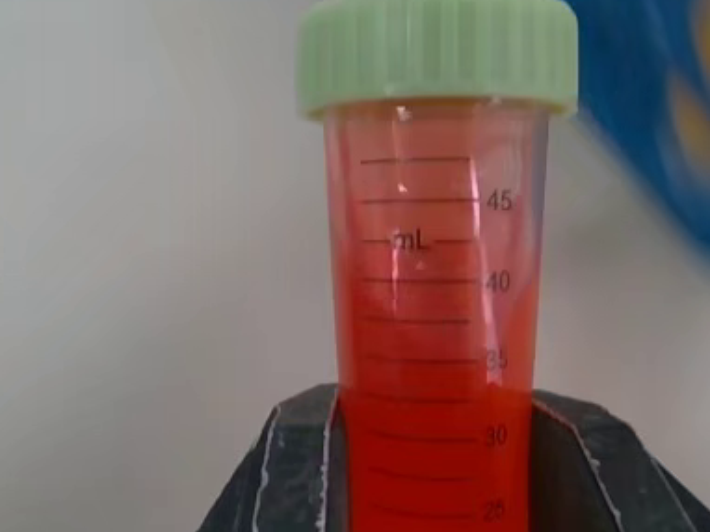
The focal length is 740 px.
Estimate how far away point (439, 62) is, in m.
0.07
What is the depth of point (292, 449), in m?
0.08
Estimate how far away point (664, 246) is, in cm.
17.4
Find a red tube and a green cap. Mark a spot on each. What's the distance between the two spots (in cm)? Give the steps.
Red tube: at (435, 439), depth ≈ 8.5 cm
Green cap: at (439, 45), depth ≈ 7.5 cm
Difference across the image ≈ 4.2 cm
Depth difference = 8.5 - 7.5 = 1.0 cm
Distance = sqrt(difference across the image^2 + depth difference^2) = sqrt(4.2^2 + 1.0^2) = 4.3 cm
